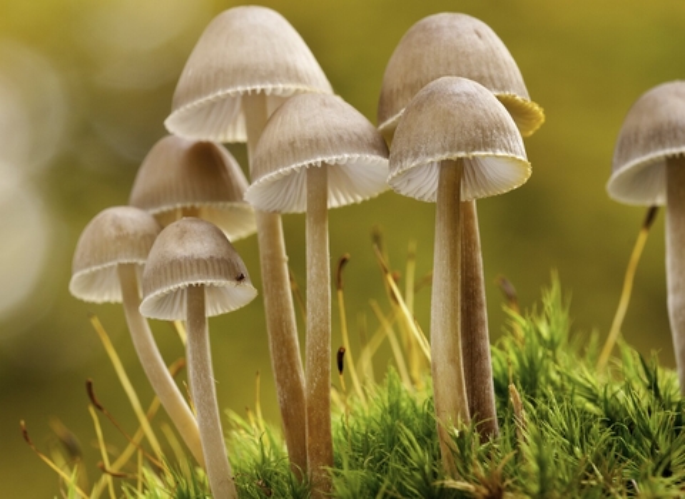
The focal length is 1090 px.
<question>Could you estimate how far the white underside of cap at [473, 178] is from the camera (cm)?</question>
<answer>16.8</answer>
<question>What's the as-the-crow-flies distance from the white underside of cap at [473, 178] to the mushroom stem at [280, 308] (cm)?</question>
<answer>3.7</answer>
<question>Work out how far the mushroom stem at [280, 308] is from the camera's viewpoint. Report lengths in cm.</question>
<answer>17.4</answer>
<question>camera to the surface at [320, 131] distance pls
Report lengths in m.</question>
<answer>0.156</answer>
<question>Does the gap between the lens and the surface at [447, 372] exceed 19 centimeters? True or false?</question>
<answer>false</answer>
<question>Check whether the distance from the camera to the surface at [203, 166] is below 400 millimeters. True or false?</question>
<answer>true</answer>
